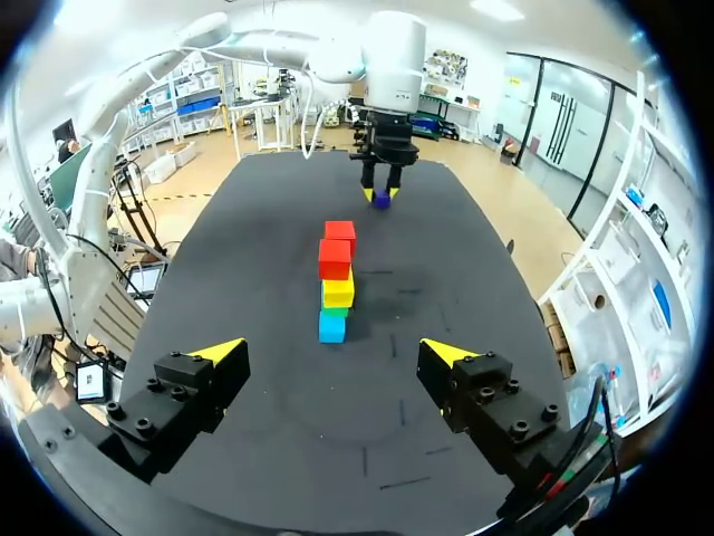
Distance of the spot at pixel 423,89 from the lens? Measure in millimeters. roughly 3381 millimeters
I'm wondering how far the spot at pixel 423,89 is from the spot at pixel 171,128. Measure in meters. roughly 4.858 meters
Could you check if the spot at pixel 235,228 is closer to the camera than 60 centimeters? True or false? true
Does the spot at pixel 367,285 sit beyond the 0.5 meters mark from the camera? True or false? false
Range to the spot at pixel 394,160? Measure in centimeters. roughly 36.9 centimeters
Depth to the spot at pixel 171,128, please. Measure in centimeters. roughly 311.6 centimeters
